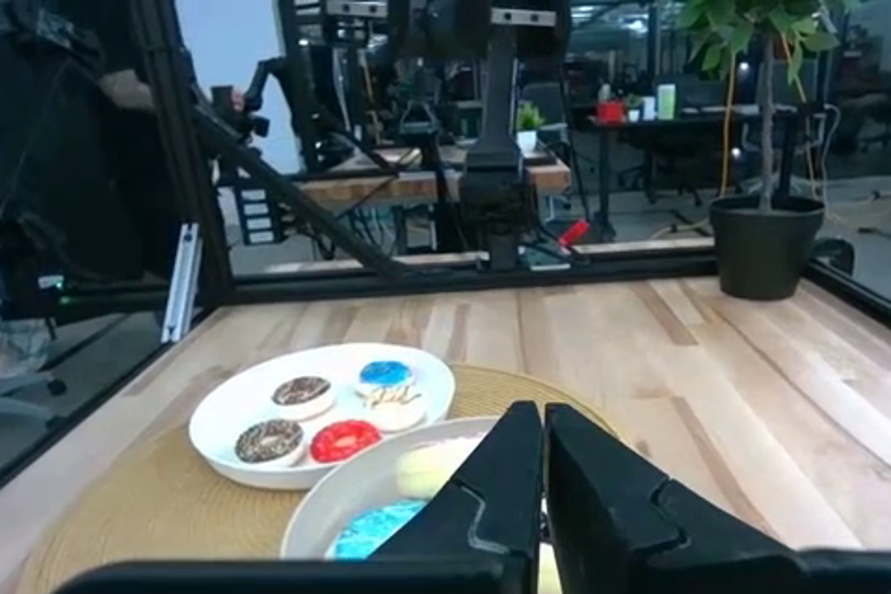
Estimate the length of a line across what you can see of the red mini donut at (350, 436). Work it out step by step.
True size ≈ 4.5 cm
Opposite edges: (310, 455), (372, 424)
Apparent size = √((372 - 310)² + (455 - 424)²) = 69 px
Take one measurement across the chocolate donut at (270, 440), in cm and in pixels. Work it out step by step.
True size ≈ 4.5 cm
Opposite edges: (235, 452), (302, 430)
Apparent size = √((302 - 235)² + (452 - 430)²) = 71 px
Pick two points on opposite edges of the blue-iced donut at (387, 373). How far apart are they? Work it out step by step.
True size ≈ 4.1 cm
Opposite edges: (360, 380), (408, 368)
Apparent size = √((408 - 360)² + (380 - 368)²) = 49 px
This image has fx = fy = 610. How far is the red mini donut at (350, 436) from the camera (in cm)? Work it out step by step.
Distance from the camera = focal length × true size / apparent size = 610 × 4.5 / 69 = 39.8 cm
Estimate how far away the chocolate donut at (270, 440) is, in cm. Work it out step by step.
Distance from the camera = focal length × true size / apparent size = 610 × 4.5 / 71 = 38.7 cm
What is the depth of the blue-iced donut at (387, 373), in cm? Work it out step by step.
Distance from the camera = focal length × true size / apparent size = 610 × 4.1 / 49 = 51.0 cm
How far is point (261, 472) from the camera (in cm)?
37.7
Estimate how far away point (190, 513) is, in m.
0.368
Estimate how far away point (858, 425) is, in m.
0.423
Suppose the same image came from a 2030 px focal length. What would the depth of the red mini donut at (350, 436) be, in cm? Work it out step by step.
Distance from the camera = focal length × true size / apparent size = 2030 × 4.5 / 69 = 132.4 cm
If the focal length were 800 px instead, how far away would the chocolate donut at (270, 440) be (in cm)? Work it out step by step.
Distance from the camera = focal length × true size / apparent size = 800 × 4.5 / 71 = 50.7 cm
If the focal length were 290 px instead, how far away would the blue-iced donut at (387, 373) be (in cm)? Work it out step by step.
Distance from the camera = focal length × true size / apparent size = 290 × 4.1 / 49 = 24.3 cm
